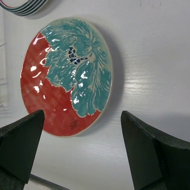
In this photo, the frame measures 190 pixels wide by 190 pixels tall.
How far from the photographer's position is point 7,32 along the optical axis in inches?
15.79

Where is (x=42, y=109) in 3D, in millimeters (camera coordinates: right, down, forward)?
(-106, 28, 311)

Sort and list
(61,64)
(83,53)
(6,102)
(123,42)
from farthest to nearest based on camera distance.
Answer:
(6,102) > (61,64) > (83,53) > (123,42)

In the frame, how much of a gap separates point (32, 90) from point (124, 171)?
9.22 inches

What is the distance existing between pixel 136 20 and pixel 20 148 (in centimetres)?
23.3

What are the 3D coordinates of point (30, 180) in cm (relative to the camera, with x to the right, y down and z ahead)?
(-14.9, 19.8, 35.2)

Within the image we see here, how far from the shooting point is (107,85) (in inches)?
9.35

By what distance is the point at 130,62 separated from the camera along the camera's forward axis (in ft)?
0.80

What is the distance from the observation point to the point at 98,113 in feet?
0.80

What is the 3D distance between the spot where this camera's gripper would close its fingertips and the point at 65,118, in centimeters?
14.4

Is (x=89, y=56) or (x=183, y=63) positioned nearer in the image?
(x=183, y=63)

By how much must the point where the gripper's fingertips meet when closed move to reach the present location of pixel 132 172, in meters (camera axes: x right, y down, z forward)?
(0.040, 0.038, -0.036)

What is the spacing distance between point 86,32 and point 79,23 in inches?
0.88

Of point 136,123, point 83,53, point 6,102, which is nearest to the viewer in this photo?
point 136,123

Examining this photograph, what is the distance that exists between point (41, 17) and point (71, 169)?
331 millimetres

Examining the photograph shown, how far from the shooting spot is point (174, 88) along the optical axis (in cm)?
21.4

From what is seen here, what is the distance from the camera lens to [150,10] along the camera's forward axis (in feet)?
0.75

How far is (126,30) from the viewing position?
0.24m

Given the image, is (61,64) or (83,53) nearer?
(83,53)

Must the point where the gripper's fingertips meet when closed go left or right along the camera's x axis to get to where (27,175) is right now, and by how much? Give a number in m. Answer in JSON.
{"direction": "left", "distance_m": 0.036}

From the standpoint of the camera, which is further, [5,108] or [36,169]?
[5,108]

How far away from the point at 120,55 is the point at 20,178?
21.1 centimetres

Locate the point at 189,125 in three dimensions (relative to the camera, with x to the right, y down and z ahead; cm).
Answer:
(12.3, 3.9, 20.6)

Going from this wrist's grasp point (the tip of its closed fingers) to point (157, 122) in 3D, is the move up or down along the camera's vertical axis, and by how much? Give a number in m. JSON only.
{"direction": "down", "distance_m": 0.022}

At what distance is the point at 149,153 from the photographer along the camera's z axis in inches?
3.23

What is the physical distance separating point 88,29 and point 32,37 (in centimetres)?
17.1

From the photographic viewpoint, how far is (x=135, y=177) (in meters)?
0.11
